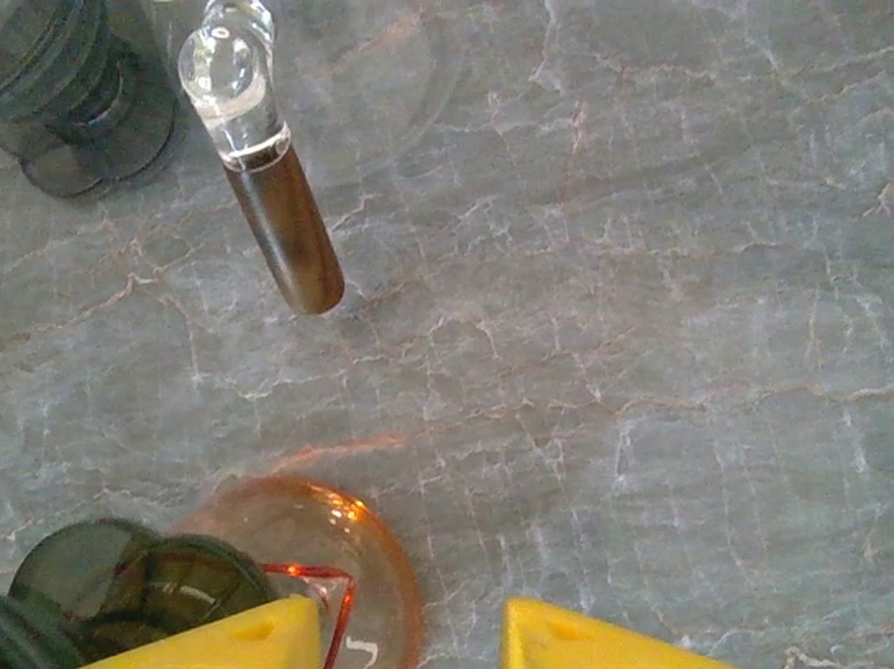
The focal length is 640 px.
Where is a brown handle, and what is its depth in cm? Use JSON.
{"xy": [274, 195], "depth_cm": 17.9}
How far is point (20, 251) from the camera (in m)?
0.286
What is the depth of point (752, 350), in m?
0.225
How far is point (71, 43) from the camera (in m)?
0.214
